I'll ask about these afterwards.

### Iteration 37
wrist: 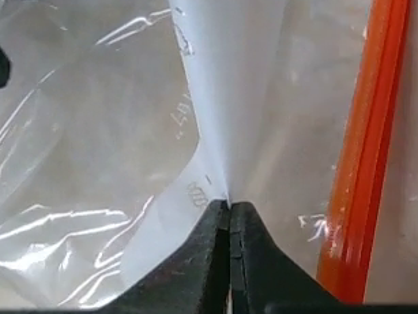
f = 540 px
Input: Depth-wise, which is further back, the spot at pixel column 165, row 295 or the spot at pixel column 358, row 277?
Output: the spot at pixel column 358, row 277
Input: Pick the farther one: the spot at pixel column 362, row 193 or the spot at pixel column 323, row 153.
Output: the spot at pixel column 323, row 153
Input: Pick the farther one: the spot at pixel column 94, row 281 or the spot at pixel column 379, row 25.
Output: the spot at pixel column 94, row 281
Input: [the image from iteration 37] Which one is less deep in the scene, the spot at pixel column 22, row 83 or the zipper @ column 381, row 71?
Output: the zipper @ column 381, row 71

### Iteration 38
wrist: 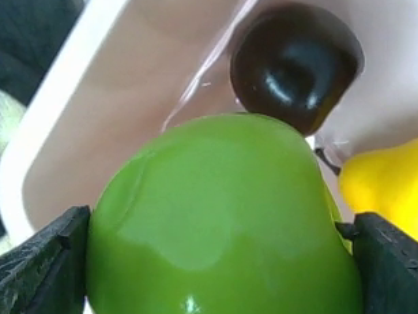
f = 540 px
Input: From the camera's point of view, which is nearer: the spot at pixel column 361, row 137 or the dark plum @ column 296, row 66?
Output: the dark plum @ column 296, row 66

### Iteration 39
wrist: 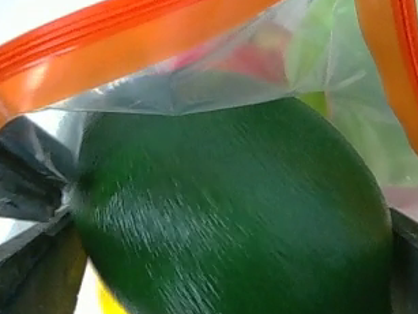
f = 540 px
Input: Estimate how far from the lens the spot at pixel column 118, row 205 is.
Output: 0.112 m
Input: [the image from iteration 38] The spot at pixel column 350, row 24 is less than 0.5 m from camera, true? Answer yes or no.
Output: yes
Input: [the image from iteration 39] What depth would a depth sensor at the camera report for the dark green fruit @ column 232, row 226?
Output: 0.106 m
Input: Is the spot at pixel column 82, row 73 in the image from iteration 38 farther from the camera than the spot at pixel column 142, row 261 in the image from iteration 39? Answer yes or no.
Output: yes
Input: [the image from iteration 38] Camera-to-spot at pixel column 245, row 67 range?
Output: 0.251 m
